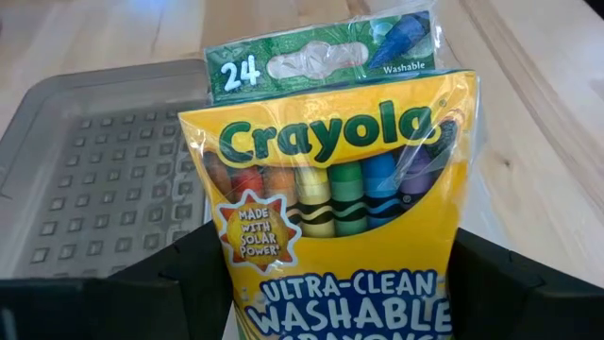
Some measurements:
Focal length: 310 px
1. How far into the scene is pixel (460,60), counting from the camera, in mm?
233
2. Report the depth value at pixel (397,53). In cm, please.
8
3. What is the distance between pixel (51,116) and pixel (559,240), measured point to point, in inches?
15
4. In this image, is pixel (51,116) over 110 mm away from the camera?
yep
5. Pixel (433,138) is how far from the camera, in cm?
7
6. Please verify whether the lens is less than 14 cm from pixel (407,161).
yep
